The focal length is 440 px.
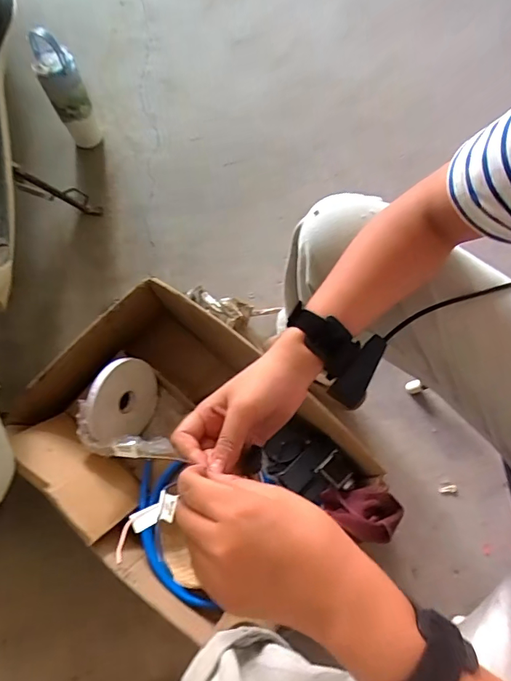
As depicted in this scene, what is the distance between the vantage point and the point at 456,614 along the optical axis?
0.800 metres

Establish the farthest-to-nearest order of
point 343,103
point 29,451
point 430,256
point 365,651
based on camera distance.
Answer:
point 343,103
point 29,451
point 430,256
point 365,651

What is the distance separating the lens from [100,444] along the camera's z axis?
0.772m

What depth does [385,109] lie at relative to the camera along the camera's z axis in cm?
116.3

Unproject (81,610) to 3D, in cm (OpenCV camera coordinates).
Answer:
(-31.6, 49.1, 80.4)

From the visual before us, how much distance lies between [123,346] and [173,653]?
550mm

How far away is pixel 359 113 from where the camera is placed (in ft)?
3.727

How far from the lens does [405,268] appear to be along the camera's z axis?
1.337 ft

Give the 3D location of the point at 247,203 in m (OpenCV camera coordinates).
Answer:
(-0.019, -0.343, 1.108)

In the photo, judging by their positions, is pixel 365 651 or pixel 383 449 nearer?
pixel 365 651

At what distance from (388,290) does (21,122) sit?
3.518 feet

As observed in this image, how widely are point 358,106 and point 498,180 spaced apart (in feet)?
3.138

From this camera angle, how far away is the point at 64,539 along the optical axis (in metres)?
0.837

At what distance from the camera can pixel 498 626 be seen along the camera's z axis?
1.166 feet

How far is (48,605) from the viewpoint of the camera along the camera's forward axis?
31.77 inches

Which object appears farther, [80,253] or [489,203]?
[80,253]

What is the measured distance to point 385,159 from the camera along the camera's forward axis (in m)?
1.172

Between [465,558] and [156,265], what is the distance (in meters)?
0.874

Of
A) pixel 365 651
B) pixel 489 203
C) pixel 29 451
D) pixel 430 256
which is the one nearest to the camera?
pixel 365 651

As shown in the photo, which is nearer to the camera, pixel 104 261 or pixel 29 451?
pixel 29 451

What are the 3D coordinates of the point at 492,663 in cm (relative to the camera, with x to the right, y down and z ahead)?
(17.1, 23.3, 32.0)

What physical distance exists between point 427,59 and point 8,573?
5.435 feet

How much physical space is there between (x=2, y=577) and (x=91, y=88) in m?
1.183
